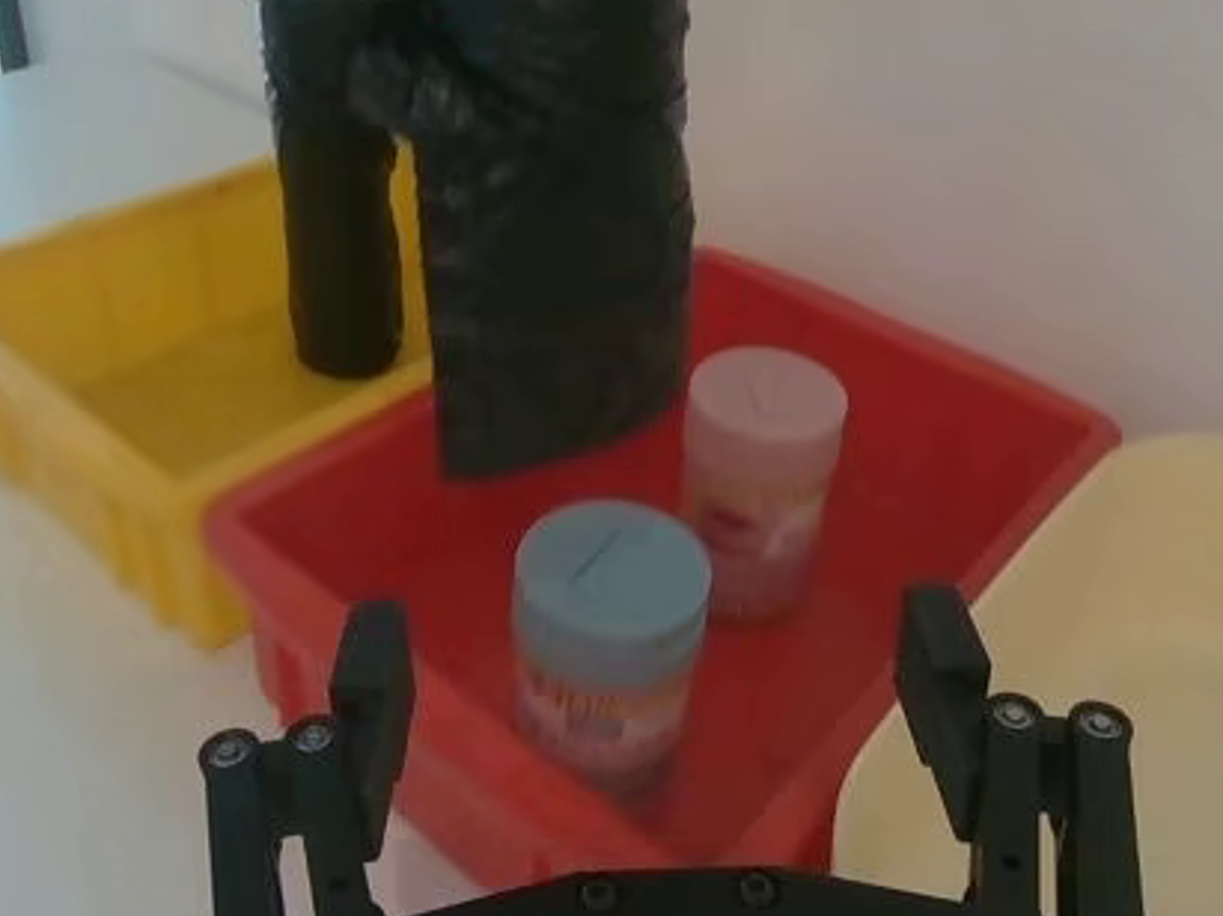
the pink jar at (766, 414) broader than 4 inches
Write 1 for yes and 0 for no. 0
Before I go further, how long is the pink jar at (766, 414), in inches? A rough figure will do. Tell me briefly. It comes to about 4 inches.
